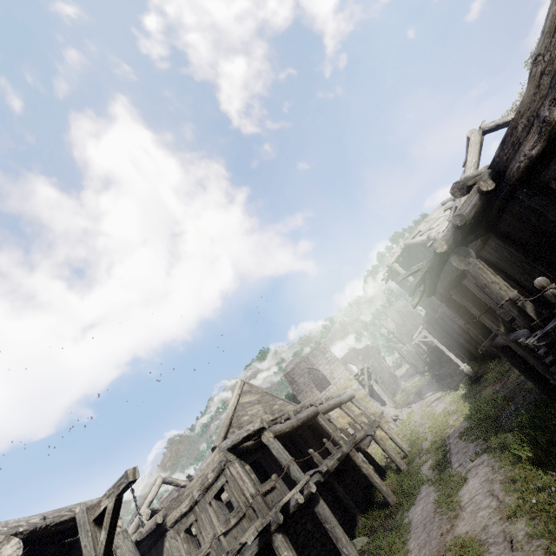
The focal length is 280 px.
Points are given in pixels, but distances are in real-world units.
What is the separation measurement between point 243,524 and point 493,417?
10.6m

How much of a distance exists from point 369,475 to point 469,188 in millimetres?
12463

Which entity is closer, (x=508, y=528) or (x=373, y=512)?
(x=508, y=528)

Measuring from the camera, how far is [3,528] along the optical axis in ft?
18.6

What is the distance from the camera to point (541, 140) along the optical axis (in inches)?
202

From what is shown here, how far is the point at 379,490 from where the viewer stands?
1223cm

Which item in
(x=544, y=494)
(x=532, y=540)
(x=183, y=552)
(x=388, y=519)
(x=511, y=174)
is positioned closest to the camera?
(x=532, y=540)

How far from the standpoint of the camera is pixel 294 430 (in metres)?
12.2

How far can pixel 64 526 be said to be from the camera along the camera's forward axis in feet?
21.1

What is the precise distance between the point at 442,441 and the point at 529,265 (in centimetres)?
982

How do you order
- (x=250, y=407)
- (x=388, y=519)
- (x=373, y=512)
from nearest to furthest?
(x=388, y=519), (x=373, y=512), (x=250, y=407)

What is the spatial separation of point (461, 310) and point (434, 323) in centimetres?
2063

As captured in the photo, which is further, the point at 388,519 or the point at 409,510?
the point at 388,519

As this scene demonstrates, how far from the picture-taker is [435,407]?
22.6 metres

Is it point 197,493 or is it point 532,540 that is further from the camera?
point 197,493

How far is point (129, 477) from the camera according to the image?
4.60 metres

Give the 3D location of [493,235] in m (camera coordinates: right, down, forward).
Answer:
(6.64, -1.30, 8.55)

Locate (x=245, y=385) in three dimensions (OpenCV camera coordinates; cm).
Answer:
(-196, 647, 1677)

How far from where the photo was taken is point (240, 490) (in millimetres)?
10734

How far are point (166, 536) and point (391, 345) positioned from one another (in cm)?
4638

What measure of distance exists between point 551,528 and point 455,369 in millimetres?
27358

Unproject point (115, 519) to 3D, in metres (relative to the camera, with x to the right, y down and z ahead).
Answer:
(-2.73, 4.04, 4.66)

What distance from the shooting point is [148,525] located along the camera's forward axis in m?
11.9
